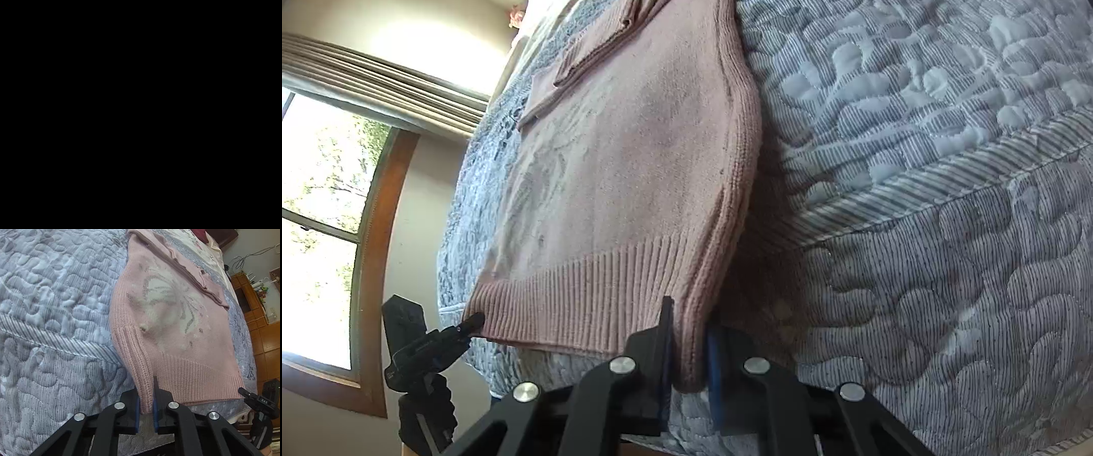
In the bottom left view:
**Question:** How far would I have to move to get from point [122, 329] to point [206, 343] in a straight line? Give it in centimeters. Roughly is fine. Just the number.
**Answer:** 23

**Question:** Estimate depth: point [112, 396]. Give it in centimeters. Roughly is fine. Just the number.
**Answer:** 14

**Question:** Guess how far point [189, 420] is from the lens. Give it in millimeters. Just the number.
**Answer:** 59

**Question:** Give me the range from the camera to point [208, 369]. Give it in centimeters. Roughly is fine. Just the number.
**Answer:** 26

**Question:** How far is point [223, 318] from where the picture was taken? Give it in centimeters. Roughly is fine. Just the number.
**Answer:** 41

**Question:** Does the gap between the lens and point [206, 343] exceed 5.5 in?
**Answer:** Yes.

